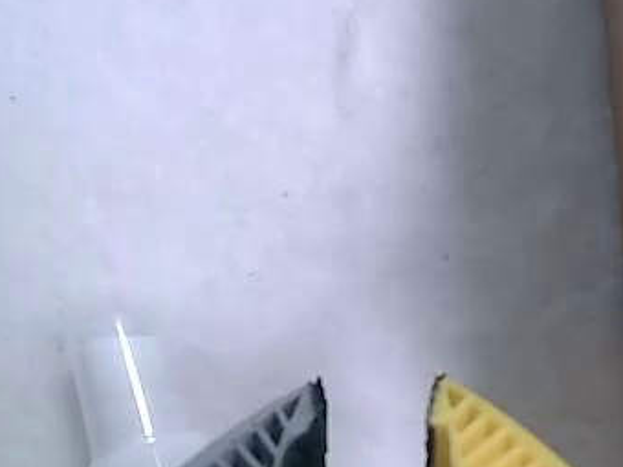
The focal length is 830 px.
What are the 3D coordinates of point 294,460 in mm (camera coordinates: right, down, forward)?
(-2, 31, 112)

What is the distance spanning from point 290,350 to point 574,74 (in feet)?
0.251

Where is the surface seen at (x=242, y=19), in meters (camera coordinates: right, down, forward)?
(-0.014, -0.044, 0.176)

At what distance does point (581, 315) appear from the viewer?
0.149m

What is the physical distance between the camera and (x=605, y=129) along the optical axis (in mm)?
155

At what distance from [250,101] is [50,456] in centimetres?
8.1

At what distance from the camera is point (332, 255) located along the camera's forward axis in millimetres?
161

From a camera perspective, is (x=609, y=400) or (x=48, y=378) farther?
(x=48, y=378)

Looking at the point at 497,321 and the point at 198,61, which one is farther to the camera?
the point at 198,61

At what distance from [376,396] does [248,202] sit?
0.046 metres

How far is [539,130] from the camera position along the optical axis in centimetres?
15.7

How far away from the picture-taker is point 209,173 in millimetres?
171

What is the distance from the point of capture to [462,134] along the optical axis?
161mm

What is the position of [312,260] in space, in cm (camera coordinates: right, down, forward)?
(0.0, 0.5, 16.2)

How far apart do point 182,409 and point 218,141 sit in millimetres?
54

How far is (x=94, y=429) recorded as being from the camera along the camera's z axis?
0.165 meters

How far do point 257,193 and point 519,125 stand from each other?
0.175 ft

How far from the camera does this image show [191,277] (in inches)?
6.57

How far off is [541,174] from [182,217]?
0.072 metres

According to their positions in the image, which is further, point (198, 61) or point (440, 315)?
point (198, 61)

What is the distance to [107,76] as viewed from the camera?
0.591ft
